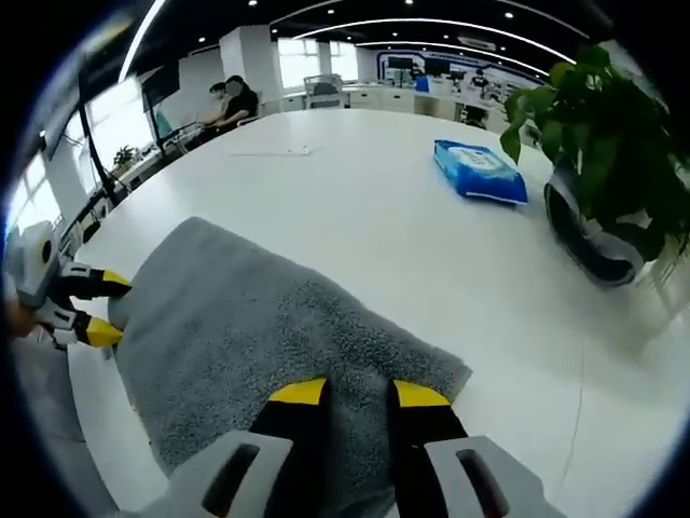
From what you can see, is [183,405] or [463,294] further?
[463,294]

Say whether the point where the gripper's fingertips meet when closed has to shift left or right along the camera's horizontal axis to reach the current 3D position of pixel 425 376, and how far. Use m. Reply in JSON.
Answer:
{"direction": "right", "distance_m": 0.024}

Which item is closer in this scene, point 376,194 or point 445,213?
point 445,213

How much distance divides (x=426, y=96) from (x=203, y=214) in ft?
9.299

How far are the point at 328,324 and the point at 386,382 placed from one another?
0.146ft

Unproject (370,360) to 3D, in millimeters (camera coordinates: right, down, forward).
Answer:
(8, 44, 111)

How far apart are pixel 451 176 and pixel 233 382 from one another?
325mm

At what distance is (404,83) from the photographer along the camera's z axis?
3499 mm

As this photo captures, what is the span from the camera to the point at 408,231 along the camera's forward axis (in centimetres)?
21.6

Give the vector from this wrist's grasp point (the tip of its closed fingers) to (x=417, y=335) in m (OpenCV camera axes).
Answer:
(0.031, -0.016, 0.018)

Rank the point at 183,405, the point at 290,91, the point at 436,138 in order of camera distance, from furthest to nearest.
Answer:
1. the point at 290,91
2. the point at 436,138
3. the point at 183,405

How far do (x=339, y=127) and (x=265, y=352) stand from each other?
0.613m

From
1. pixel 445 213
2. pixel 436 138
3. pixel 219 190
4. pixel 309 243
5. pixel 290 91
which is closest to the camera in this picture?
pixel 309 243

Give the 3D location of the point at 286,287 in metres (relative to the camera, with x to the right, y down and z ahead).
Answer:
(-0.044, 0.007, 0.142)

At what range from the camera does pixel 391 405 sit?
0.300ft

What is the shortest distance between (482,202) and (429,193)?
0.074 metres

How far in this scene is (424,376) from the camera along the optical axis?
10.3 centimetres

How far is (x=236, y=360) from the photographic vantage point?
111 mm

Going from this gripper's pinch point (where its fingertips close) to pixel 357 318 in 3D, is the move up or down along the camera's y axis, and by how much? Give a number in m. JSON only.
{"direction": "up", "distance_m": 0.032}

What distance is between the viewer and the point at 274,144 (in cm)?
47.2

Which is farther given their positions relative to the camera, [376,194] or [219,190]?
[219,190]

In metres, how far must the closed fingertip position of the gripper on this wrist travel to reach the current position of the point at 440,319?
0.060

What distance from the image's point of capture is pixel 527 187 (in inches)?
11.77

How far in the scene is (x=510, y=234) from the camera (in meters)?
0.212

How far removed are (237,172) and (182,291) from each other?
316mm

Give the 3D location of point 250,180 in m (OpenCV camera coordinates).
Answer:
(-0.172, -0.158, 0.325)

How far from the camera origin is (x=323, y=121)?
0.616 meters
